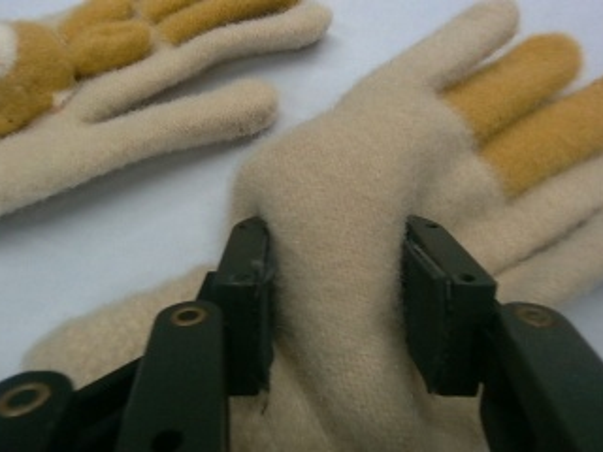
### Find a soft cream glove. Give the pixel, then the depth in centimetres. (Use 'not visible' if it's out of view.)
<343, 189>, 8.5 cm

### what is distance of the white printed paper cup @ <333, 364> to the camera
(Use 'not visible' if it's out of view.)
not visible

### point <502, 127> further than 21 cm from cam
no

